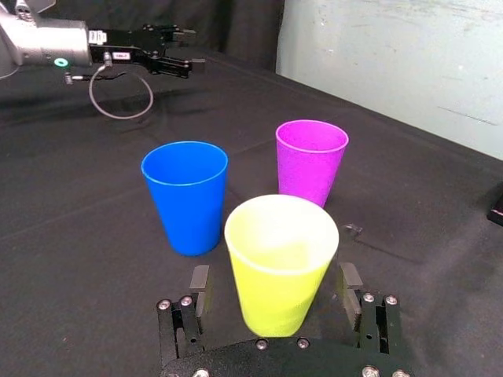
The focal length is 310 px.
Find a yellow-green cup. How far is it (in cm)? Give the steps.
Location: (281, 239)
Edge pixels: (272, 195), (301, 323)
Apparent size = √((301 − 272)² + (323 − 195)²) = 131 px
True size ≈ 8.6 cm
Distance from the camera = focal length × true size / apparent size = 310 × 8.6 / 131 = 20.4 cm
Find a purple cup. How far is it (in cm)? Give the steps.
Location: (322, 141)
Edge pixels: (277, 149), (337, 168)
Apparent size = √((337 − 277)² + (168 − 149)²) = 63 px
True size ≈ 5.6 cm
Distance from the camera = focal length × true size / apparent size = 310 × 5.6 / 63 = 27.6 cm
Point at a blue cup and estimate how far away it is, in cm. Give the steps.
Location: (184, 172)
Edge pixels: (184, 141), (184, 254)
Apparent size = 254 − 141 = 113 px
True size ≈ 9.4 cm
Distance from the camera = focal length × true size / apparent size = 310 × 9.4 / 113 = 25.8 cm
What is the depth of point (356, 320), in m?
0.151
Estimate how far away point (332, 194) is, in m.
0.341
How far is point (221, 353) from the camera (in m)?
0.119
